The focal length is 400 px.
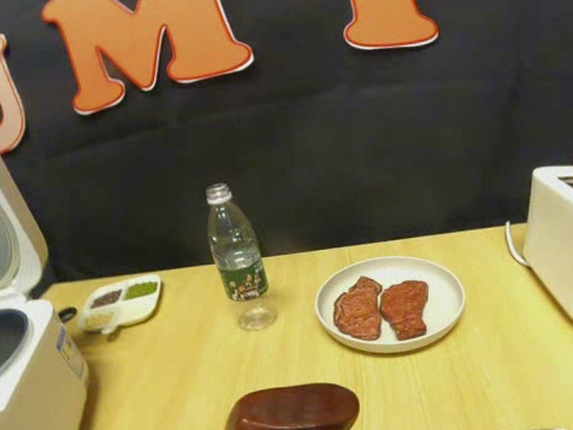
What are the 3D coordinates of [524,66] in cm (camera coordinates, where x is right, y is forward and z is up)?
(42.1, 55.4, 30.9)

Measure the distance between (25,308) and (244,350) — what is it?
0.964 feet

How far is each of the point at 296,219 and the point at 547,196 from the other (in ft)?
1.440

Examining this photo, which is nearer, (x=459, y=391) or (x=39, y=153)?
(x=459, y=391)

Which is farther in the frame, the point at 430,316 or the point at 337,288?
the point at 337,288

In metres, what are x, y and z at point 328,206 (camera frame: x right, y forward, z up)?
(0.077, 0.711, 0.018)

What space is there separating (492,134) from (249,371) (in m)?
0.591

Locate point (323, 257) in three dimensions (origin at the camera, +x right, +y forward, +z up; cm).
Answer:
(6.7, 69.4, -8.6)

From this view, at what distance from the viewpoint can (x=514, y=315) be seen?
43.3cm

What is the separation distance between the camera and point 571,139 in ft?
1.951

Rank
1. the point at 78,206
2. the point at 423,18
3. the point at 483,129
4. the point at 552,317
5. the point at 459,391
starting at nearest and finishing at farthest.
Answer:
the point at 459,391 < the point at 552,317 < the point at 423,18 < the point at 483,129 < the point at 78,206

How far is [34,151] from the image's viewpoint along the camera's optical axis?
0.678 m

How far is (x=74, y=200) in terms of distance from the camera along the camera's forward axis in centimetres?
73.3

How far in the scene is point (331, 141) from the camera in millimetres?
656

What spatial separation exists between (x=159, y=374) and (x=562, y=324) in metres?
0.538

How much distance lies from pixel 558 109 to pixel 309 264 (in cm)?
58.3

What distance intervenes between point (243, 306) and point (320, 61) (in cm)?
44.7

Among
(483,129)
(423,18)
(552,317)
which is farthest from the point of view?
(483,129)

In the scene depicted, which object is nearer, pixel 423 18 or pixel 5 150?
pixel 423 18

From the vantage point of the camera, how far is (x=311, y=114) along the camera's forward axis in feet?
2.092

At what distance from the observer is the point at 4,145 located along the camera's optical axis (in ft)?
2.194

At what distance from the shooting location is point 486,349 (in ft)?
1.282

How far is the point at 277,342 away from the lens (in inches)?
19.34
